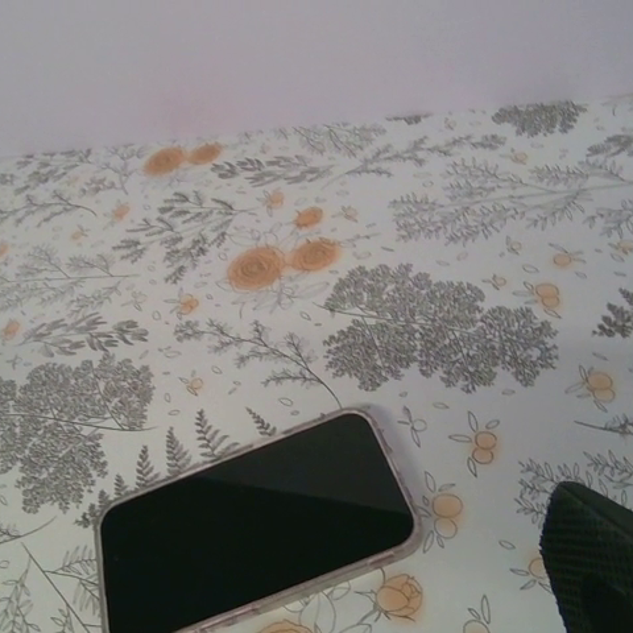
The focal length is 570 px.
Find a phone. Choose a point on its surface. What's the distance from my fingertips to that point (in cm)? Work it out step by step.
Where the fingertips would meet: pixel (268, 523), depth ≈ 9.5 cm
Phone: pixel (288, 517), depth ≈ 26.2 cm
Ahead = object depth − fingertip depth = 26.2 − 9.5 = 16.7 cm
Right of the fingertips ≈ 1.2 cm
Down from the fingertips ≈ 5.7 cm
Distance = √(ahead² + right² + down²) = √(16.7² + 1.2² + 5.7²) = 17.7 cm
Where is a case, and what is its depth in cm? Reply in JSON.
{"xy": [326, 580], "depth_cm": 24.1}
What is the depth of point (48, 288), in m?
0.443
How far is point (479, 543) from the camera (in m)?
0.239
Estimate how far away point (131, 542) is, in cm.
27.5
